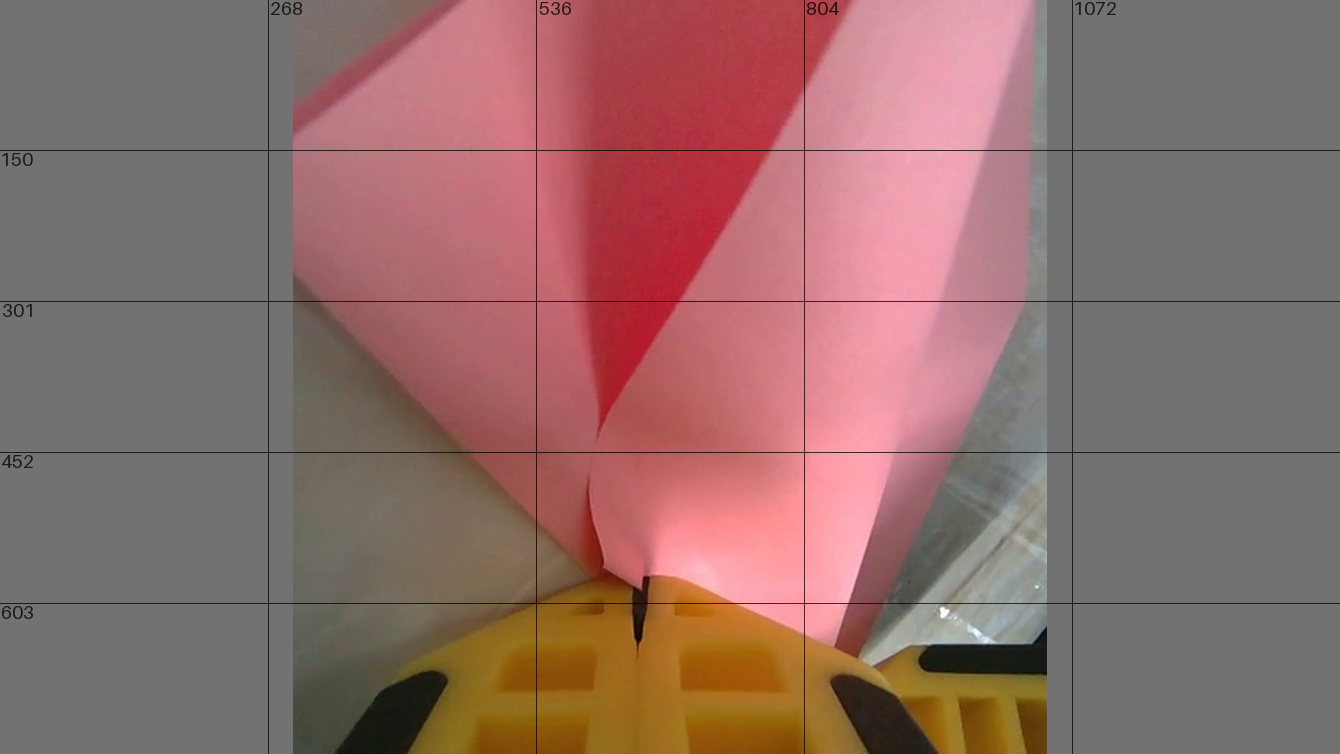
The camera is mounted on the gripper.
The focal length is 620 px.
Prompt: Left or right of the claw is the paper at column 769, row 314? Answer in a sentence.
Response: The lateral correction needed for the paper at column 769, row 314 is to the right.

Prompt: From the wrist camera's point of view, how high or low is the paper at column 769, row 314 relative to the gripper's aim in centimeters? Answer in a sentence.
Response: In the gripper frame, the paper at column 769, row 314's up/down displacement from the approach line is 4.2 centimeters up.

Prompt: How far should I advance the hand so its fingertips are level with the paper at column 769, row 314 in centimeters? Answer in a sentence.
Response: Counting only the direction the gripper points, the paper at column 769, row 314 is ahead of the jaw tips by 1.3 centimeters.

